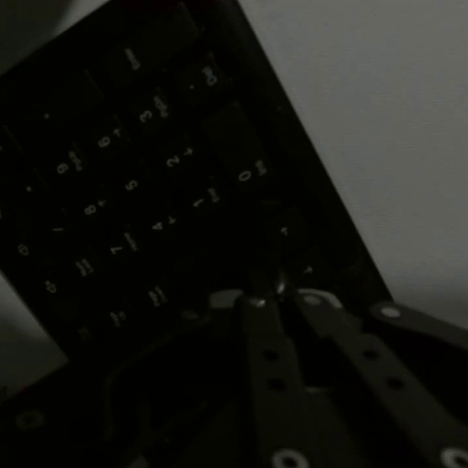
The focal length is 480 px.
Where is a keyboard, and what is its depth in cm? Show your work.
Position in the image: (126, 171)
Opposite edges: (6, 277), (300, 123)
Span in pixels = √((300 - 6)² + (277 - 123)²) = 332 px
Physical span ≈ 13.4 cm
Depth = focal length × physical span / span in pixels = 480 × 13.4 / 332 = 19.4 cm
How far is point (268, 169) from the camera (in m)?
0.177
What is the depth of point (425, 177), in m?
0.185
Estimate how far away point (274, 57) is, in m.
0.178
